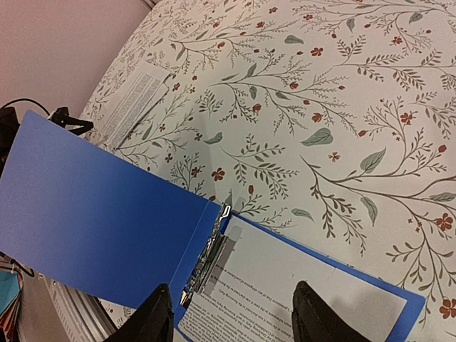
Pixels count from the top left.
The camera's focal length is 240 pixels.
The blue cover @ (x=78, y=206) is the destination. Which way should the clip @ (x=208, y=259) be pushed: left or right? Format: JSON
Answer: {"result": "left"}
Please state whether the clip is down or up from the blue cover @ (x=78, y=206) in the image frame. Format: JSON
Answer: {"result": "down"}
